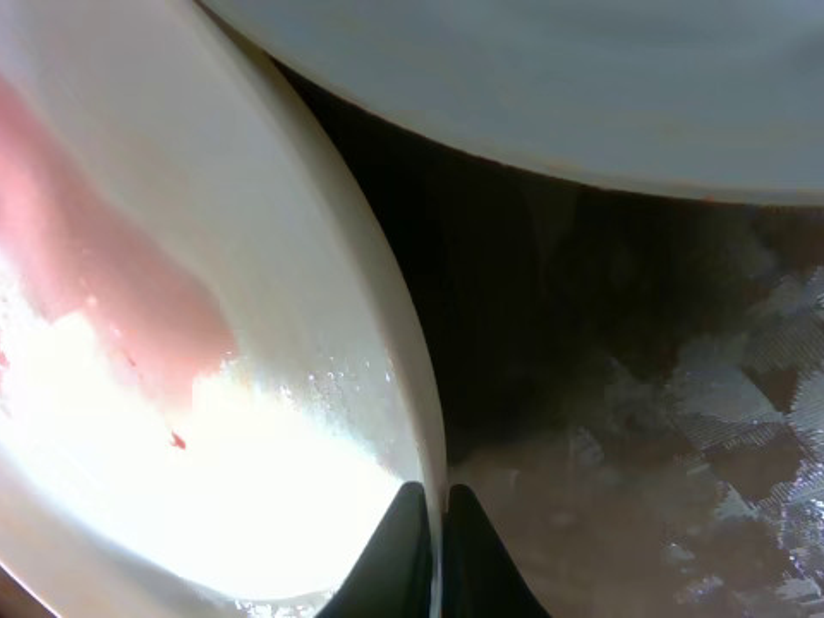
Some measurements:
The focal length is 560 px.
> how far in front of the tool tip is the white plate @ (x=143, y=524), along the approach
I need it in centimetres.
4.7 cm ahead.
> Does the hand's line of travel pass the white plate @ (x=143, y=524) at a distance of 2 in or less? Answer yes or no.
no
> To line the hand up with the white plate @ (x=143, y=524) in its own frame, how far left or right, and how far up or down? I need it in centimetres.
It's 8.4 cm left and 5.3 cm down in the gripper's frame.
